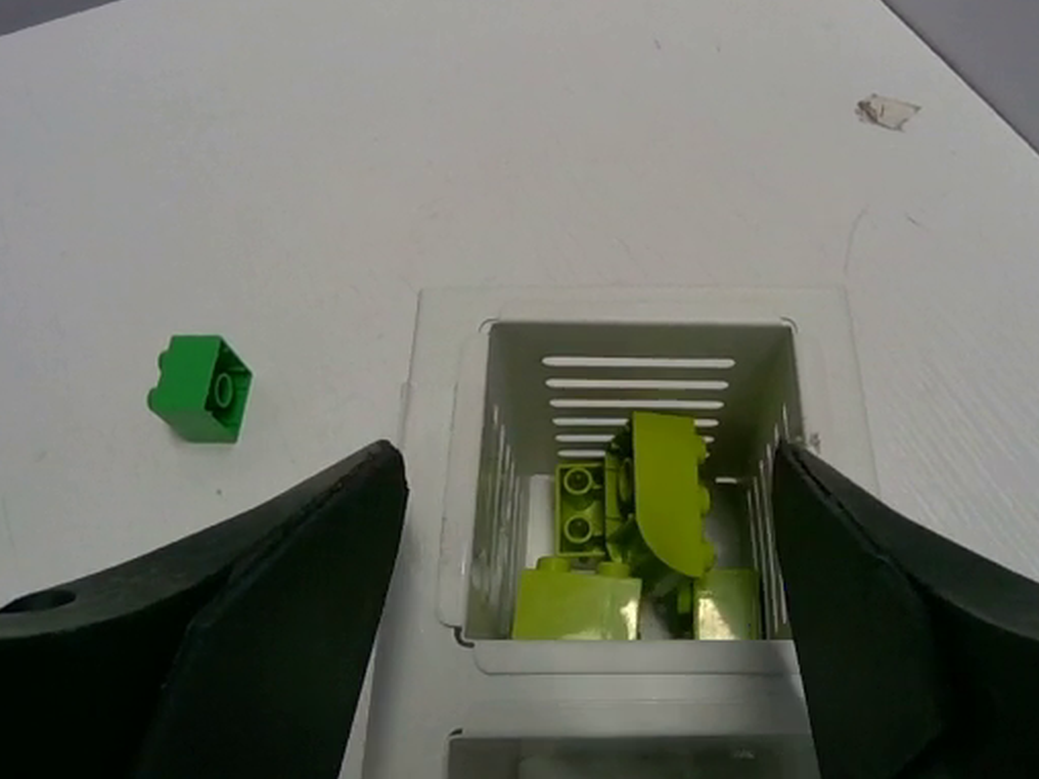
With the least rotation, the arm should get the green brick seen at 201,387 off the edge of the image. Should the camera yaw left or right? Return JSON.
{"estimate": "right"}

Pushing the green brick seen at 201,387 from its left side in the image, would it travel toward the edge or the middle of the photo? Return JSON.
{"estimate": "the middle"}

